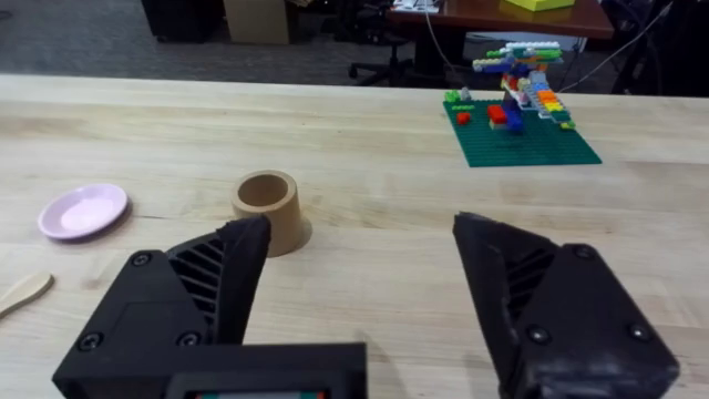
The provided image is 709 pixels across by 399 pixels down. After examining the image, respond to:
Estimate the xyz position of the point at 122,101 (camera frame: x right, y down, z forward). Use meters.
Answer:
(-0.354, -0.138, 0.604)

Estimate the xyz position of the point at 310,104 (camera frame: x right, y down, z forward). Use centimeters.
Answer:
(-7.1, -13.1, 59.6)

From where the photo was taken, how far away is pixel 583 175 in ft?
1.53

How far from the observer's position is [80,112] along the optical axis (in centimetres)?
57.7

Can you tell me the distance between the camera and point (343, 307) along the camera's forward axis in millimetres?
332

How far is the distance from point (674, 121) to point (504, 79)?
25.0 centimetres

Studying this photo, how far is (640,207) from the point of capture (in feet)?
1.39

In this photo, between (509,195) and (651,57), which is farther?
(651,57)

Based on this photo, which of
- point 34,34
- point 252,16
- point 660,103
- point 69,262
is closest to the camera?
point 69,262

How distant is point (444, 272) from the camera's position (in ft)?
1.18

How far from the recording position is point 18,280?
0.35m

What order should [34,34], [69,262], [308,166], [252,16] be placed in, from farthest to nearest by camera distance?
[34,34]
[252,16]
[308,166]
[69,262]

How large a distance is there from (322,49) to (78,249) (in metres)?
2.47

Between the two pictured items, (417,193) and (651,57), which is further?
(651,57)

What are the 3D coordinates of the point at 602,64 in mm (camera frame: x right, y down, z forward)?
(1392, -740, 2320)

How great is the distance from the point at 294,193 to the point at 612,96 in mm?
534

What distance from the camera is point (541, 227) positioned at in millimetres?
402

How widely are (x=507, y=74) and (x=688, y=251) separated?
0.28m

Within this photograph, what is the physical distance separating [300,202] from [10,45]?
3345 millimetres

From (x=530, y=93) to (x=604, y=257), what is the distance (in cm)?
20.9

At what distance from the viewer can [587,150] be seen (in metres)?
0.50

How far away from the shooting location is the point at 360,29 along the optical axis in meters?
2.54

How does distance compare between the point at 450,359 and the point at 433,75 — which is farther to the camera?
the point at 433,75
